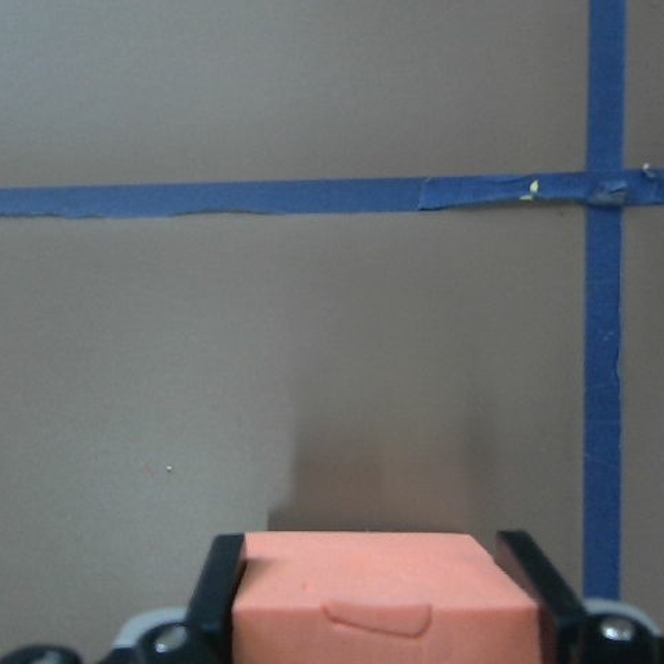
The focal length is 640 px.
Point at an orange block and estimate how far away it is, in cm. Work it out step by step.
Pixel: (324, 598)
Endpoints: (235, 598), (529, 598)
Apparent span = 529 − 235 = 294 px
Real span ≈ 5.8 cm
Depth = focal length × real span ÷ apparent span = 640 × 5.8 ÷ 294 = 12.6 cm
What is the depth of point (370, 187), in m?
0.183
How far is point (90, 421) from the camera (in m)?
0.190
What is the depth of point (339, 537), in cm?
16.9
